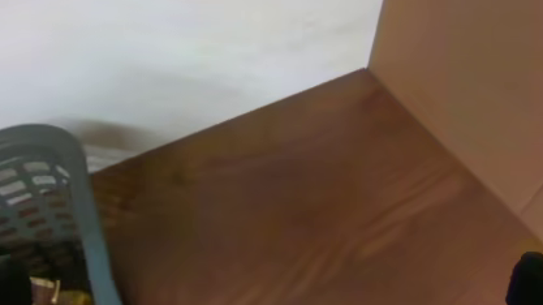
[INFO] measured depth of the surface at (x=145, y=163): 763 millimeters
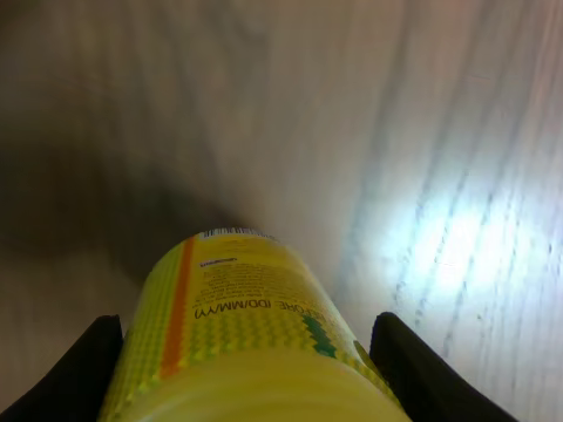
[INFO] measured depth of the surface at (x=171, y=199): 135 millimeters
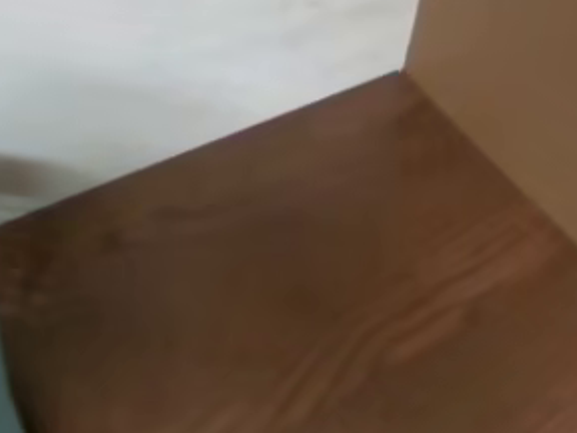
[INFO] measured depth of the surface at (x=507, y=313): 694 millimeters
